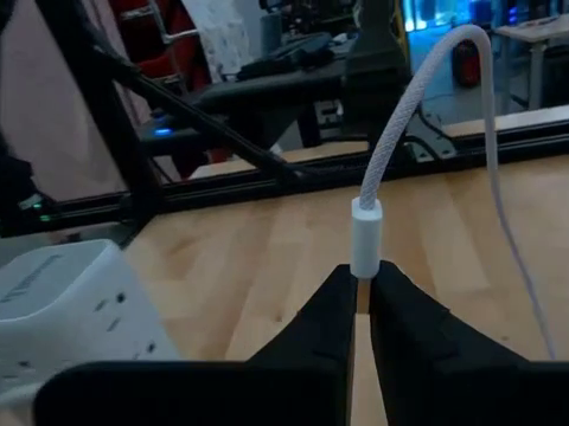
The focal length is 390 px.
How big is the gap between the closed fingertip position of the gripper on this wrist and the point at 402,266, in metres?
0.26

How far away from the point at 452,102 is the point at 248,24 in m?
1.96

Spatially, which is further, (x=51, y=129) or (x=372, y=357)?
(x=51, y=129)

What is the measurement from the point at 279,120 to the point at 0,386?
2.980 feet

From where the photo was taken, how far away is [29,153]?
92.51 inches

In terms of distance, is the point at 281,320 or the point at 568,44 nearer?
the point at 281,320

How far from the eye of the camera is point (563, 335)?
241 millimetres

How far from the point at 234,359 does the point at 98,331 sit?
14.8 centimetres

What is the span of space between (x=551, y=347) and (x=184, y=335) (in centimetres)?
28.9

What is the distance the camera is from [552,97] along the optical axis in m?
2.48

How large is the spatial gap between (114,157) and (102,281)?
0.42 metres

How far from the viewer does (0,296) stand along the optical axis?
0.18 m

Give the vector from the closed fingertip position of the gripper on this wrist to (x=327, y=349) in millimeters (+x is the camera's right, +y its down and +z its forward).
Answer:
(-15, 3, -49)

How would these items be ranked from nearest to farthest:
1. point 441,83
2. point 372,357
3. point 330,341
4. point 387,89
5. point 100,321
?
point 330,341
point 100,321
point 372,357
point 387,89
point 441,83

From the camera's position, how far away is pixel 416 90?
9.0cm

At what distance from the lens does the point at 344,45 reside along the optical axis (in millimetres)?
1044

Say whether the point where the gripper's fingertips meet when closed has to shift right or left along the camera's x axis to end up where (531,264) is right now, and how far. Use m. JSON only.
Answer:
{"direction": "right", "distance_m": 0.189}

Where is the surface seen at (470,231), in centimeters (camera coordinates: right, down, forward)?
(18.7, 1.8, 36.6)

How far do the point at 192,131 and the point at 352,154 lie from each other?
1.864ft

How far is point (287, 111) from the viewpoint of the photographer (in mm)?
1053

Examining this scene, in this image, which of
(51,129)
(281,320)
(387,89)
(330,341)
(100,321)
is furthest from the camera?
(51,129)

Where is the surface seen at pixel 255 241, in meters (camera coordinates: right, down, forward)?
(-0.033, 0.034, 0.457)

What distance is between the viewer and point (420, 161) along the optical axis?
0.48 metres

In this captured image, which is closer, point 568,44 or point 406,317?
point 406,317

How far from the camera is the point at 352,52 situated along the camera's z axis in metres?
0.44

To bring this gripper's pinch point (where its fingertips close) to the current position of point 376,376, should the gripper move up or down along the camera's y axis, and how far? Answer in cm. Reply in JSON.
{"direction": "down", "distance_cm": 9.5}

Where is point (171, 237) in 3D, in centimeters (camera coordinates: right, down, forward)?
(-14.7, 3.2, 52.1)
